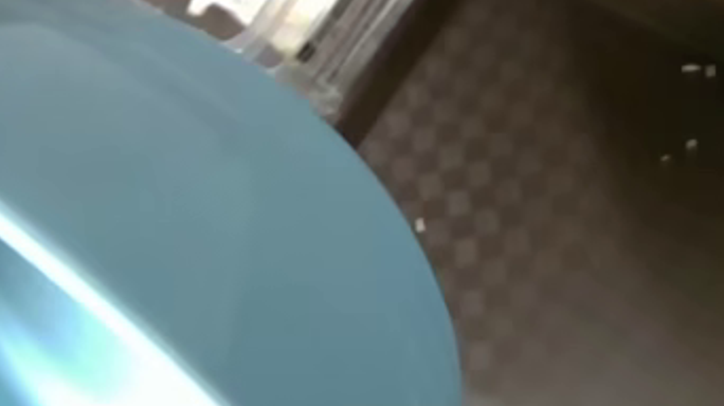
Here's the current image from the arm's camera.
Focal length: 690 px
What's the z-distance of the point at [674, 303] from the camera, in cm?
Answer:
27.5
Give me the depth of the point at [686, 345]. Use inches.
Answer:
10.6
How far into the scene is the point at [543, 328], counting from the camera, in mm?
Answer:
297
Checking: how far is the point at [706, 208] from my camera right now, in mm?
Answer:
279
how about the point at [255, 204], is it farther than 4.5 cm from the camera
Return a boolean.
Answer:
True
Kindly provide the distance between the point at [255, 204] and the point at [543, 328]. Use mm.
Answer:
248
